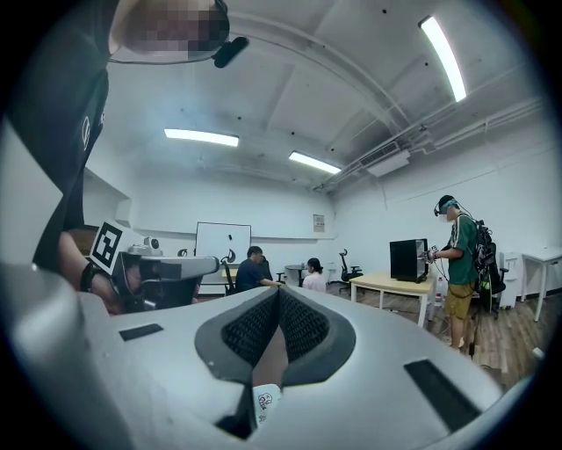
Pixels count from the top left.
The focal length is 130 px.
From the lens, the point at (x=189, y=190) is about 2.89 meters away.
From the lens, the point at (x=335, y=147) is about 2.81 meters away.
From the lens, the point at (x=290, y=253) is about 3.61 meters away.
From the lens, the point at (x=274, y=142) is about 2.74 meters away.
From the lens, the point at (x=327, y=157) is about 3.19 meters away.
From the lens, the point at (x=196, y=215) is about 2.89 meters away.
